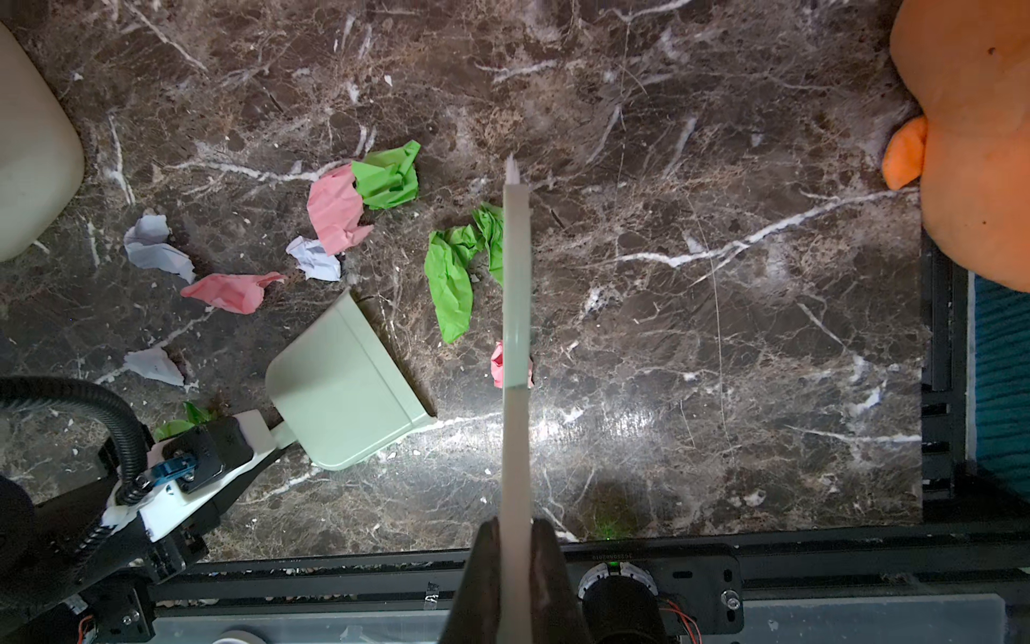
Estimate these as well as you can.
Could the gripper sweep through the whole right half of the photo and hit the pale green dustpan?
[A] yes
[B] no
[B]
Which side border of the image, right or left, has more space between it and the pale green dustpan?
[A] left
[B] right
[B]
